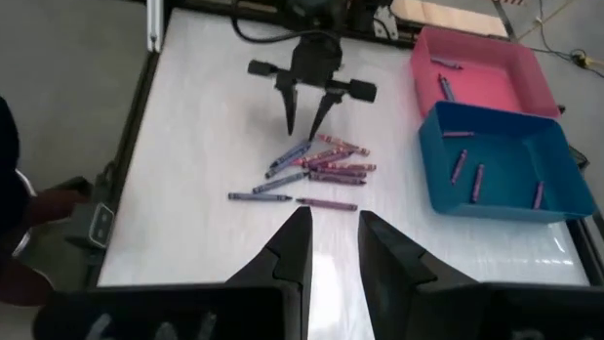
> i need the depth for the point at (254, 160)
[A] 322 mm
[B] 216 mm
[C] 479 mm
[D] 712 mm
[C]
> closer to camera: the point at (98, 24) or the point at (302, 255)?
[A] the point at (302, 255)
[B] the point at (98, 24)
[A]
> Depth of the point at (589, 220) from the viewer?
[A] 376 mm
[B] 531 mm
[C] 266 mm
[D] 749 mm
[B]
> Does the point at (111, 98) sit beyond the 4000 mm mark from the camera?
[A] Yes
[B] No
[B]
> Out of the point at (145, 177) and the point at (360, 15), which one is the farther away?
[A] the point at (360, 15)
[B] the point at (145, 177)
[A]
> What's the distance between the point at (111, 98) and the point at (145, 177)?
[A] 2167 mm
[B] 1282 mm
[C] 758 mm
[B]
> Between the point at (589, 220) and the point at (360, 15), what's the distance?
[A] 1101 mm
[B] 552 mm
[B]
